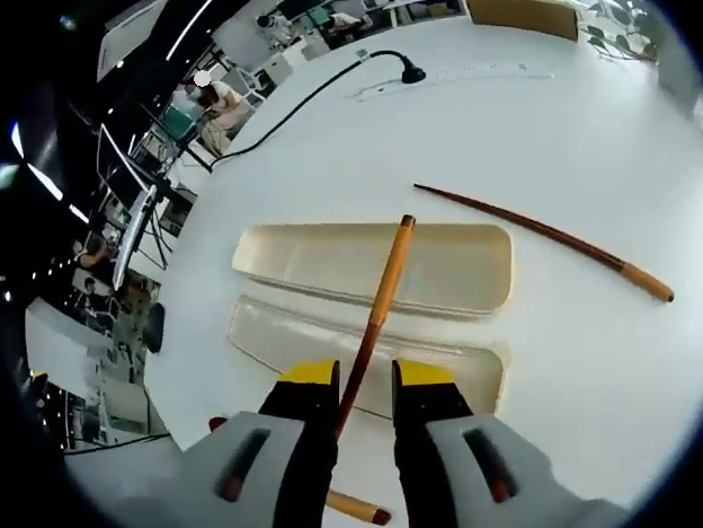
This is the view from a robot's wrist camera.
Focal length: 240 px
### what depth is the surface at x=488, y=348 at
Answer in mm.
112 mm.

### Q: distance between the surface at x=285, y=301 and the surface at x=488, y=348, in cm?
16.0 cm.

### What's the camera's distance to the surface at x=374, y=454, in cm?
11.5 cm.

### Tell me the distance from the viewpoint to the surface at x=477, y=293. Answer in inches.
5.0 in.

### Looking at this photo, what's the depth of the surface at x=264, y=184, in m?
0.317 m.

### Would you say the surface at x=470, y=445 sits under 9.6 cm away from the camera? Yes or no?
Yes.

